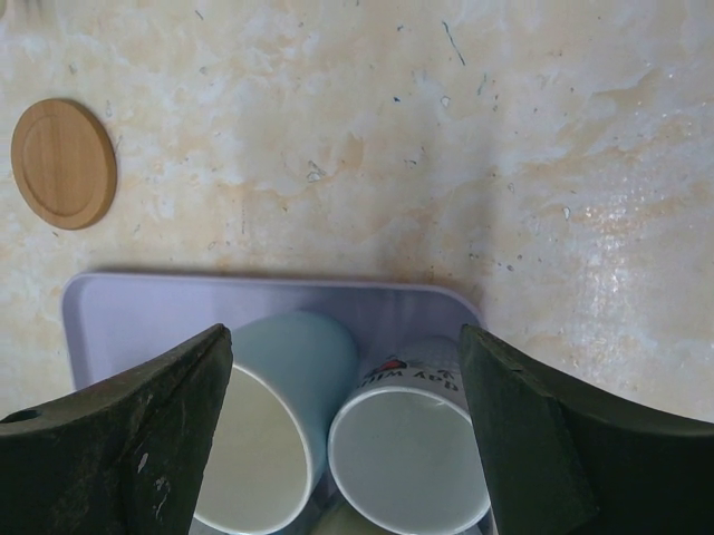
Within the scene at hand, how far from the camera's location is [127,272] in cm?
31.2

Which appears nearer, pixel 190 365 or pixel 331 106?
pixel 190 365

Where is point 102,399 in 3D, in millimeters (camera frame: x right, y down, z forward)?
(-48, 24, 82)

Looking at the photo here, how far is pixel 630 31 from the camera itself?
19.7cm

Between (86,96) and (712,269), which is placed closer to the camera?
(712,269)

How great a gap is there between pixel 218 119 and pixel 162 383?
0.214m

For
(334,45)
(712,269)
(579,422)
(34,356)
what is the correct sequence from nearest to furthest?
(579,422) → (712,269) → (334,45) → (34,356)

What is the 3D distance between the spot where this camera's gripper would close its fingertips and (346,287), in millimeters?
111

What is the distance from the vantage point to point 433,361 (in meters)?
0.190

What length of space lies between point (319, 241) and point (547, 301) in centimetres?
13.2

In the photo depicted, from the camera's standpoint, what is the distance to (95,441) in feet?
0.227

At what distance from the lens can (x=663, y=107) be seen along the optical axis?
0.199m

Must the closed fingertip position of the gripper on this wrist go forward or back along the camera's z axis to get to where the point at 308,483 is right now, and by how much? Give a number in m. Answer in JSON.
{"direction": "forward", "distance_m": 0.020}

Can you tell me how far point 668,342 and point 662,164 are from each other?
8.8cm

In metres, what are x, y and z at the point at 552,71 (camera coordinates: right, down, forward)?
(0.095, -0.097, 0.209)

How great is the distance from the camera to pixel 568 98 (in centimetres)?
20.9

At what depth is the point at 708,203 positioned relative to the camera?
20.1 centimetres

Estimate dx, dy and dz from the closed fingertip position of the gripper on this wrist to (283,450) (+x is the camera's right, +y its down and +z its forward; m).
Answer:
(-0.025, 0.051, 0.023)

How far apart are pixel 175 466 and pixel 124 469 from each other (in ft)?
0.081

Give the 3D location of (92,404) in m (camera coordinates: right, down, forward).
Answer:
(-0.049, 0.024, 0.079)

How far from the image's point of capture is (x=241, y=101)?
10.23 inches

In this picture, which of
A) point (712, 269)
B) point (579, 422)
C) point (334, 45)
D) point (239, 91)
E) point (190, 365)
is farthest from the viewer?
point (239, 91)

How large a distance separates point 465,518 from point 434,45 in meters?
0.221

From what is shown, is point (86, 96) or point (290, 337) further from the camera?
point (86, 96)

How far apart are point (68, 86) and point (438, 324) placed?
294 millimetres

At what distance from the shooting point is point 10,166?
12.85 inches

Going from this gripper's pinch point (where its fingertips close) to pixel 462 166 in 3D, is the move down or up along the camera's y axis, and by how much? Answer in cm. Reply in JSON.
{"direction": "up", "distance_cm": 7.5}
